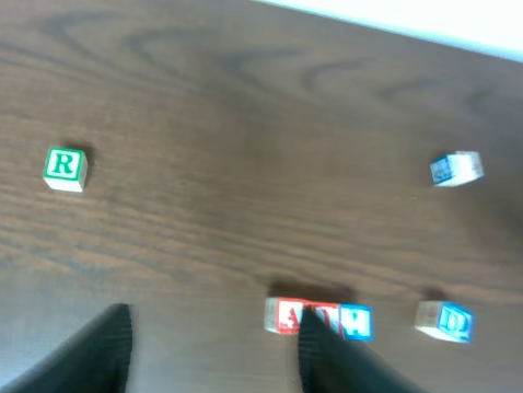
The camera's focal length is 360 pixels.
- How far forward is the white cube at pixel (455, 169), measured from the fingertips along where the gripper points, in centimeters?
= 30.0
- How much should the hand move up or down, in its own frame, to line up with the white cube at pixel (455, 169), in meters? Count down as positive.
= 0.073
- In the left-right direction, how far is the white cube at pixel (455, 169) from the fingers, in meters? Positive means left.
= -0.274
